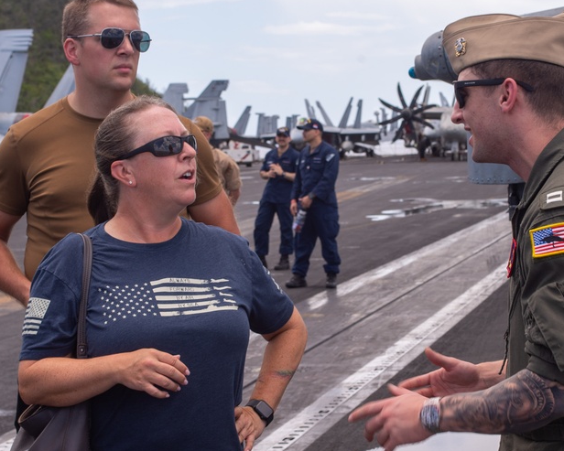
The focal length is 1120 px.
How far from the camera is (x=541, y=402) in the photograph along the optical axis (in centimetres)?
229

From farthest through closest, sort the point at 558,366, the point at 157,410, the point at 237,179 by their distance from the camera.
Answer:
the point at 237,179, the point at 157,410, the point at 558,366

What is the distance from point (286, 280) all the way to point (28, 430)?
11864 millimetres

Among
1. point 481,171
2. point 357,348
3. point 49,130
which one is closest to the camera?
point 49,130

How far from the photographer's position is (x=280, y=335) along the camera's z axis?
323 centimetres

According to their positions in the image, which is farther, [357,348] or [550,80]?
[357,348]

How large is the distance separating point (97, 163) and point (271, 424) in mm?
4413

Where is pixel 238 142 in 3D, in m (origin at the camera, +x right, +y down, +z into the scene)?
(-2.76, -5.30, 71.99)

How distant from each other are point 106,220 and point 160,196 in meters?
0.53

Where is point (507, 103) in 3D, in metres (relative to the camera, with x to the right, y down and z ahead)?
(0.51, -0.27, 2.52)

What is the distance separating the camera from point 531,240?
93.5 inches

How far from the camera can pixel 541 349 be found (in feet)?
7.48

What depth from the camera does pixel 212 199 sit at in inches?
148

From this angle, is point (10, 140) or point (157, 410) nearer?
point (157, 410)

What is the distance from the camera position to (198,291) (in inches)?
112

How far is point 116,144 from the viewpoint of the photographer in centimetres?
295

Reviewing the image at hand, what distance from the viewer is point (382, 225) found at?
2288 centimetres

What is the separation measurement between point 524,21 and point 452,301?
993 cm

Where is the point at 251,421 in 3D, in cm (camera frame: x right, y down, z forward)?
(-8, 53, 300)

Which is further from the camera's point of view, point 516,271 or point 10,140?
point 10,140

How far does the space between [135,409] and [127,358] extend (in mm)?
169

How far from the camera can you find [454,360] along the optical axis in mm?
2864

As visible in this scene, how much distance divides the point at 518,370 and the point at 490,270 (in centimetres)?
1266
